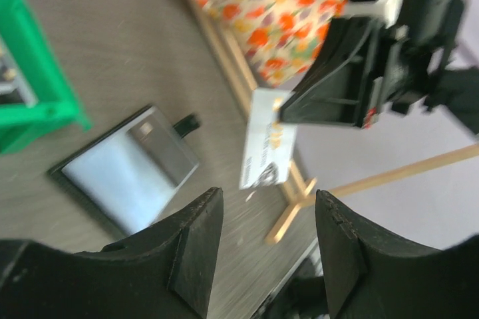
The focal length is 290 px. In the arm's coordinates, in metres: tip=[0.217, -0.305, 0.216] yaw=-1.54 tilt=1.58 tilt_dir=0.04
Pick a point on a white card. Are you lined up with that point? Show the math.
White card: pixel (270, 134)
Going straight down, the gripper lands at: (70, 272)
Error right in the image ≈ 0.040 m
Error up in the image ≈ 0.095 m
Image right, in the arm's axes = (cos(yaw), sin(yaw)) = (cos(-1.54), sin(-1.54)) = (0.031, -1.000)
Image up, in the arm's axes = (-sin(yaw), cos(yaw)) = (1.000, 0.031)
Move = error right × image right + error up × image up = 0.040 × (0.031, -1.000) + 0.095 × (1.000, 0.031) = (0.096, -0.037) m
Goal = tip + move = (0.217, -0.305) + (0.096, -0.037) = (0.313, -0.342) m
Distance to move = √(0.096² + (-0.037)²) = 0.103 m
Lined up (within 0.02 m)? 0.103 ≥ 0.02, so no
